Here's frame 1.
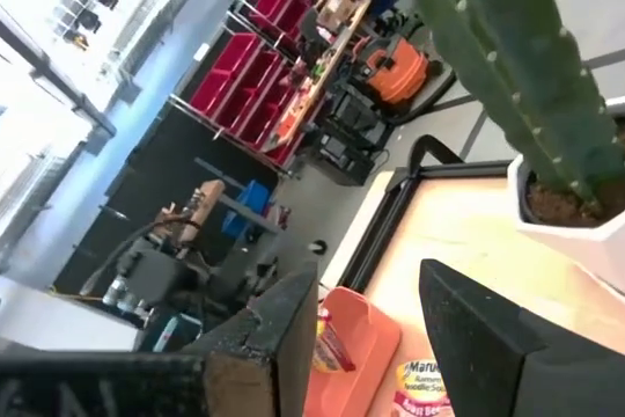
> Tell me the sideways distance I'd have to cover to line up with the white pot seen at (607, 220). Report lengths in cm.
right: 19.4
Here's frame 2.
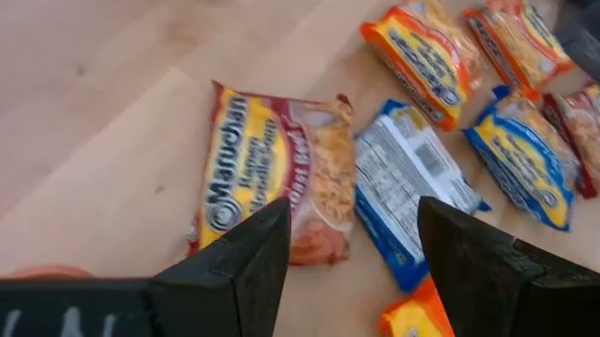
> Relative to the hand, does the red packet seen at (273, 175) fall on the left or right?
left
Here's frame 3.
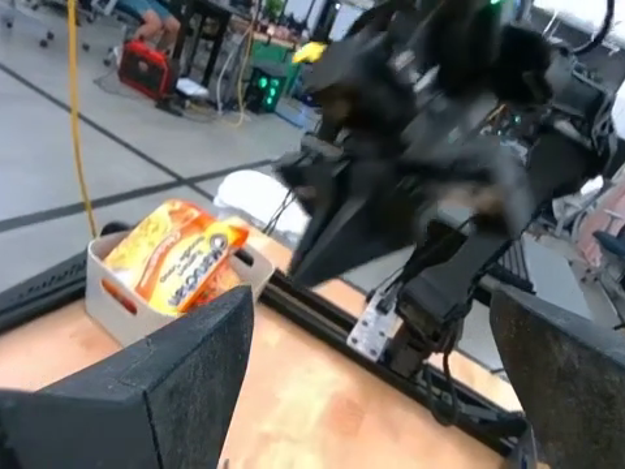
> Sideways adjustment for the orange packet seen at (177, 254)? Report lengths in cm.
left: 18.2
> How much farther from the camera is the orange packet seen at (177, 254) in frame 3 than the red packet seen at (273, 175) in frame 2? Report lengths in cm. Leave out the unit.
23.7
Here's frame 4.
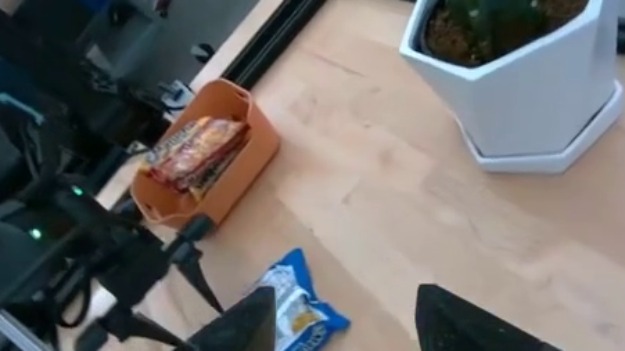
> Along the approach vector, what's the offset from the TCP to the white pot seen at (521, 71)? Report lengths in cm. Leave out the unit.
20.2
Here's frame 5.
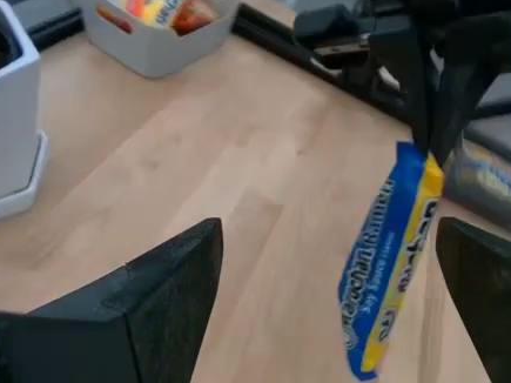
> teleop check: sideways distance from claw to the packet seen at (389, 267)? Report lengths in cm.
right: 3.9
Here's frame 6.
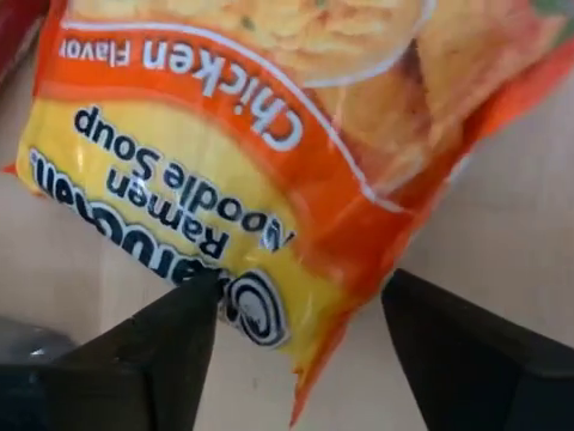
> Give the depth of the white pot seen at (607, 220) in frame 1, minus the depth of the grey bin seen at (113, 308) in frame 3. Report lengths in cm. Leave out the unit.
-15.4
